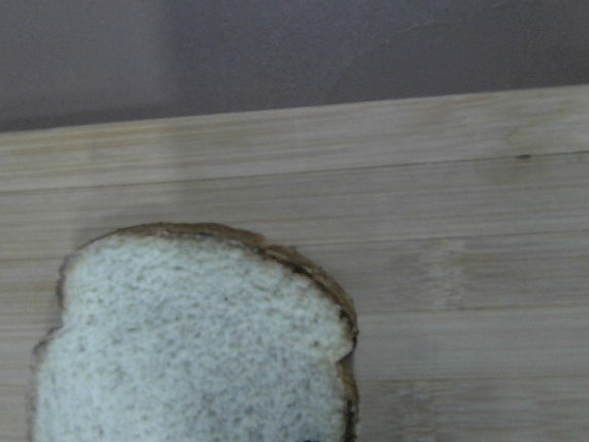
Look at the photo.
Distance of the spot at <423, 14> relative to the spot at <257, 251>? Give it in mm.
Somewhere around 91mm.
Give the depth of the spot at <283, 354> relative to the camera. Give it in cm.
Roughly 13.8cm from the viewpoint.
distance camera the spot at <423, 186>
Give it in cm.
It's about 14.3cm away.
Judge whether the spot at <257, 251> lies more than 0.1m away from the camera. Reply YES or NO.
YES.
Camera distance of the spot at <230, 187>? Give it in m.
0.147m, roughly.
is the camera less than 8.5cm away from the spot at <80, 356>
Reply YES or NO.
NO.
